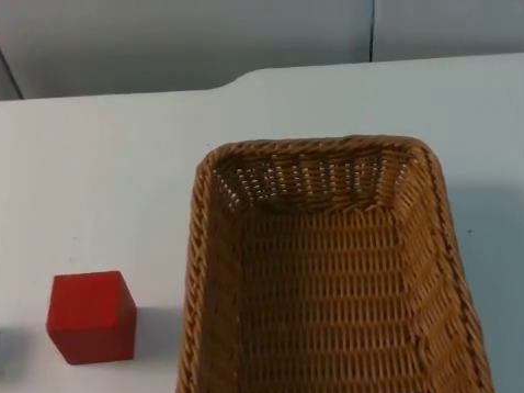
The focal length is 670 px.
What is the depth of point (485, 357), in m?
0.43
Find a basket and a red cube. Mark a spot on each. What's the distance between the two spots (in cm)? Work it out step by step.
Basket: at (193, 330), depth: about 45.7 cm
Red cube: at (92, 316), depth: about 47.9 cm
Offset across the image: about 7.6 cm
Depth offset = 47.9 - 45.7 = 2.2 cm
Distance = sqrt(offset across the image^2 + depth offset^2) = sqrt(7.6^2 + 2.2^2) = 7.9 cm
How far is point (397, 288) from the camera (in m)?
0.54
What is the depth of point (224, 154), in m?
0.55
